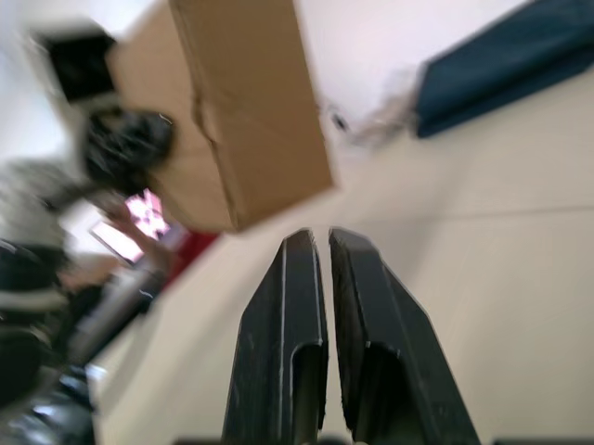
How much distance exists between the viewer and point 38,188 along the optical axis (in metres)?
0.26

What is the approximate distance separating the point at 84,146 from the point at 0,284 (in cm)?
12.6

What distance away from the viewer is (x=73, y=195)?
0.26 m

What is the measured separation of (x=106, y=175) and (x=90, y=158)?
0.046 ft

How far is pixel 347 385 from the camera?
69 millimetres

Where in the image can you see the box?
[251,103]

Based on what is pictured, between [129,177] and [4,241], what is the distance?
0.11 metres

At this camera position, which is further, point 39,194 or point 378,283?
point 39,194

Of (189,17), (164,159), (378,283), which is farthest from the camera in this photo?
(164,159)

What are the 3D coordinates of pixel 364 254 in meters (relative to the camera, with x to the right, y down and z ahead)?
(0.014, 0.007, 0.078)

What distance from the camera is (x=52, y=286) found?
279mm

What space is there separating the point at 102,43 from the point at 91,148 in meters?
0.06

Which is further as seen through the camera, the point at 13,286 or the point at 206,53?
the point at 13,286

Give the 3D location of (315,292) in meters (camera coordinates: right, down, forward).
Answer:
(0.003, 0.013, 0.068)

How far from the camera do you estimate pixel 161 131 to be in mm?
183

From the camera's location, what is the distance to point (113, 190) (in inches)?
9.22

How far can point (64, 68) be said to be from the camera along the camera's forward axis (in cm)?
20.8

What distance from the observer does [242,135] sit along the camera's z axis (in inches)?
6.09
